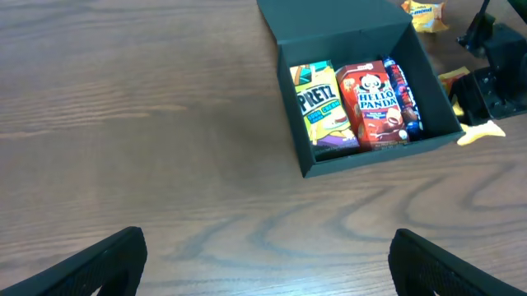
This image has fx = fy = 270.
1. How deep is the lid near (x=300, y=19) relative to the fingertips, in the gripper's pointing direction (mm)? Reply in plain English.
In the pointing direction, the distance still to close between the jaws and the lid near (x=300, y=19) is 384 millimeters.
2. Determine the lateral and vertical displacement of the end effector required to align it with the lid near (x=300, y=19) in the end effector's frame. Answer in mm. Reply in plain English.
The alignment correction needed for the lid near (x=300, y=19) in the gripper's frame is 54 millimeters to the right and 70 millimeters up.
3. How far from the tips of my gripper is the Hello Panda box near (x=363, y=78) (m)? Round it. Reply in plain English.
The Hello Panda box near (x=363, y=78) is located 0.35 meters from the end effector's fingertips.
